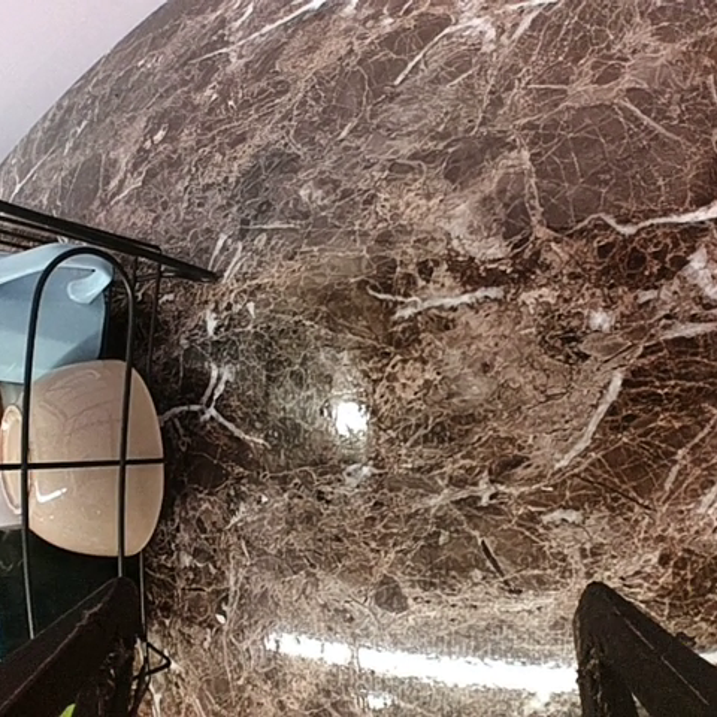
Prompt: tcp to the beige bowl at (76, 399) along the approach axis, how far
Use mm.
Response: Approx. 135 mm.

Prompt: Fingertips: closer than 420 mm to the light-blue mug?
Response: yep

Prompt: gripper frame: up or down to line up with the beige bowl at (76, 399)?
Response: Move the gripper down.

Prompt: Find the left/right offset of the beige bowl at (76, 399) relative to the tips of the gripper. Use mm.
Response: 140 mm left or so.

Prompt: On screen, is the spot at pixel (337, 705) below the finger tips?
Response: Yep.

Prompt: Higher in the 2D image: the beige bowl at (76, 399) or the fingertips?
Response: In the 2D image, the beige bowl at (76, 399) appears higher than the fingertips.

